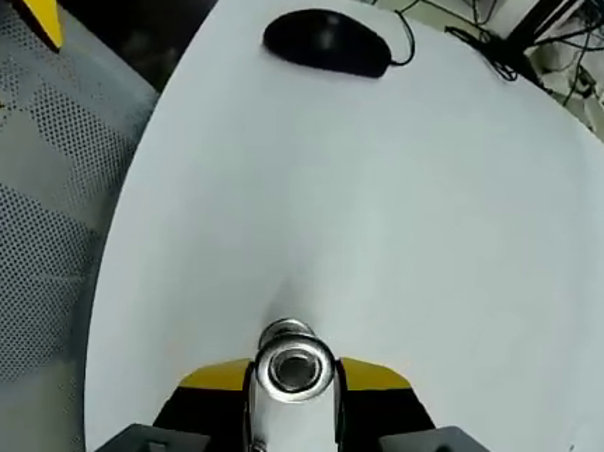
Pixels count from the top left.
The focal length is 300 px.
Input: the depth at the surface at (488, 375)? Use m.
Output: 0.199 m.
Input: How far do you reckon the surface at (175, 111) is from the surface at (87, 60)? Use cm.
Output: Straight line: 8.8 cm.
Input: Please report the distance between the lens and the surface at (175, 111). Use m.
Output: Its depth is about 0.213 m.
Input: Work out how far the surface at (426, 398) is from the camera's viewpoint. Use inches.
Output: The depth is 7.5 in.
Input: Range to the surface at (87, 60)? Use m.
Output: It's roughly 0.147 m from the lens.
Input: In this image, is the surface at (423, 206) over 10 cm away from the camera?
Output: yes
